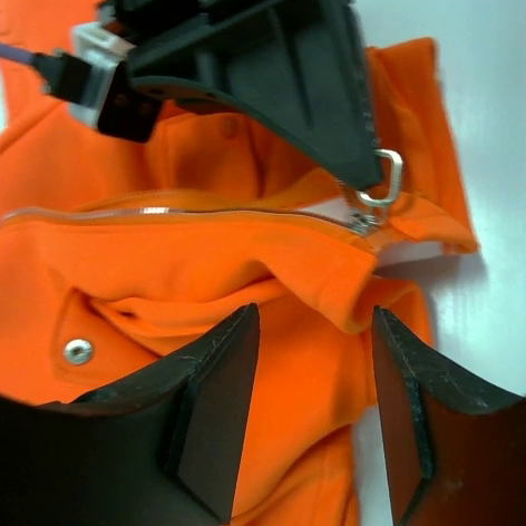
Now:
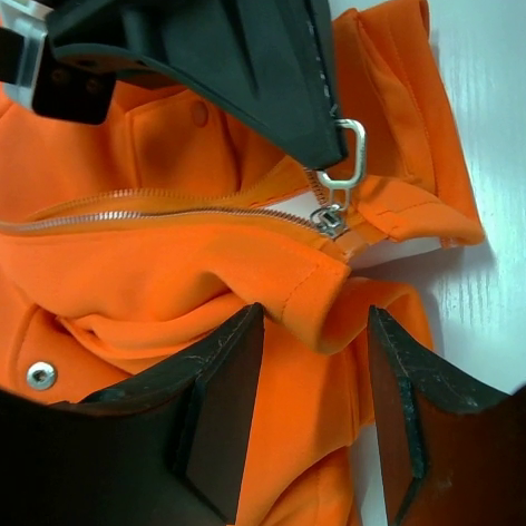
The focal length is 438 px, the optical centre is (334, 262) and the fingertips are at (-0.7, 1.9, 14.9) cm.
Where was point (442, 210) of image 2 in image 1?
[449, 221]
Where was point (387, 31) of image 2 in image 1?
[402, 68]
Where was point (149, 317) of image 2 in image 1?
[189, 298]
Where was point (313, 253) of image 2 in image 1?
[346, 247]
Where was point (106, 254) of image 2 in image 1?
[151, 243]
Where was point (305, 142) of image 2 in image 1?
[351, 167]
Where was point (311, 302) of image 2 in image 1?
[344, 287]
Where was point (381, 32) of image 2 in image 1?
[397, 69]
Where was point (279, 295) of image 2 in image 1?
[316, 280]
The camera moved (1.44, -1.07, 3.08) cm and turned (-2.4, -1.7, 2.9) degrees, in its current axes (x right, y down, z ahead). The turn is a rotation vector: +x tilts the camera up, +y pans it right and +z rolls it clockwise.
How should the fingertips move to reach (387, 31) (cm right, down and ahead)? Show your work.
Match in image 1: (402, 68)
Lens distortion: small
Without the rotation = (402, 68) rotated by (2.4, 1.7, -2.9) degrees = (406, 41)
Parallax in x = 406 - 387 = 19 px
Pixels from centre = 406 - 334 = 72 px
Depth = (focal length * move right - pixels from centre * move ahead) / parallax = (438 * 1.44 - 72 * 3.08) / 19 = (630.72 - 221.76) / 19 = 408.96 / 19 = 21.5 cm
Right of the camera = (x - centre x) * depth / focal length = (387 - 334) * 21.5 / 438 = 2.6 cm
Down from the camera = (y - centre y) * depth / focal length = (31 - 262) * 21.5 / 438 = -11.3 cm
Offset = (right, down, depth) - fingertips = (2.6, -11.3, 21.5) - (-0.7, 1.9, 14.9) = (3.3, -13.2, 6.6) cm
Between the fingers? no
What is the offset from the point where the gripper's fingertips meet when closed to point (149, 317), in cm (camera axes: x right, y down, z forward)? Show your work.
Match in image 1: (189, 298)
Lens distortion: small
Without the rotation = (189, 298) rotated by (2.4, 1.7, -2.9) degrees = (205, 286)
Parallax in x = 205 - 149 = 56 px
Pixels from centre = 205 - 334 = -129 px
Depth = (focal length * move right - pixels from centre * move ahead) / parallax = (438 * 1.44 - (-129) * 3.08) / 56 = (630.72 - (-397.32)) / 56 = 1028.04 / 56 = 18.4 cm
Right of the camera = (x - centre x) * depth / focal length = (149 - 334) * 18.4 / 438 = -7.8 cm
Down from the camera = (y - centre y) * depth / focal length = (317 - 262) * 18.4 / 438 = 2.3 cm
Offset = (right, down, depth) - fingertips = (-7.8, 2.3, 18.4) - (-0.7, 1.9, 14.9) = (-7.1, 0.4, 3.5) cm
Between the fingers? no
